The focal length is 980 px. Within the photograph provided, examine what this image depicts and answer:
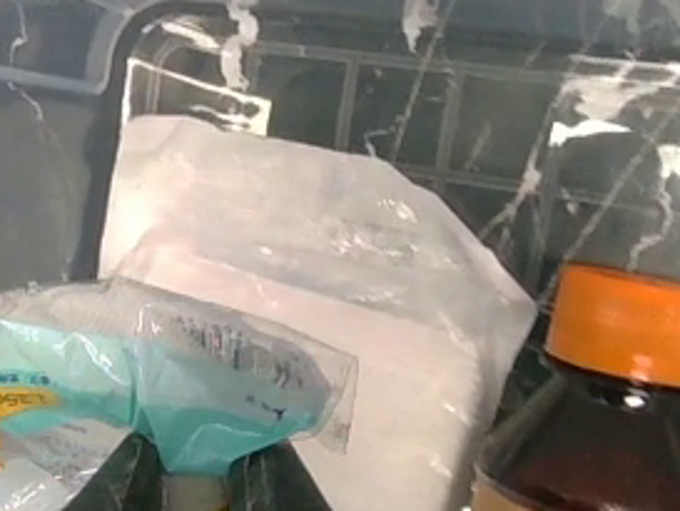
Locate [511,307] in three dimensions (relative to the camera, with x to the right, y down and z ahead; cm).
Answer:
(3.5, 1.1, 20.8)

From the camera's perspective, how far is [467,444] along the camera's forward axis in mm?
198

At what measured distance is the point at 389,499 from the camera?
0.627 ft

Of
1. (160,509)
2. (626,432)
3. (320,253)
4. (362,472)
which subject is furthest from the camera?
(320,253)

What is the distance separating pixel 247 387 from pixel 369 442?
69 mm

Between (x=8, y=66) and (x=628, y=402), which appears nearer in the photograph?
(x=628, y=402)

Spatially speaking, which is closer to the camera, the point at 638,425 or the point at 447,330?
the point at 638,425

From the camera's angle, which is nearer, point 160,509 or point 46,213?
point 160,509

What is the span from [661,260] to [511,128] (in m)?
0.040

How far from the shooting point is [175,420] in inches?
5.13

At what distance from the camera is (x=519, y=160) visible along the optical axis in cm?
20.7

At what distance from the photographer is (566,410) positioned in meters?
0.172

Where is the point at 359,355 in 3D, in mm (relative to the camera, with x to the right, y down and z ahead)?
(4, 22, 212)

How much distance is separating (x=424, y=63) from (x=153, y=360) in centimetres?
10.6

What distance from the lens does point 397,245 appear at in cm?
21.3

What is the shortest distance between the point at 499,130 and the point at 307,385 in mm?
95

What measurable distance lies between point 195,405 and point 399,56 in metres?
0.107

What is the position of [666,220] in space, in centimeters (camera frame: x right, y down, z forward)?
(6.4, -0.6, 20.1)

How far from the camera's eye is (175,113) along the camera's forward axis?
0.223 m

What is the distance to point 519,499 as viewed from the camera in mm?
169

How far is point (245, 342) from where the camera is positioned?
13.2 cm

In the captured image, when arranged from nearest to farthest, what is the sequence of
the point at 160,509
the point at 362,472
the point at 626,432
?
the point at 160,509, the point at 626,432, the point at 362,472
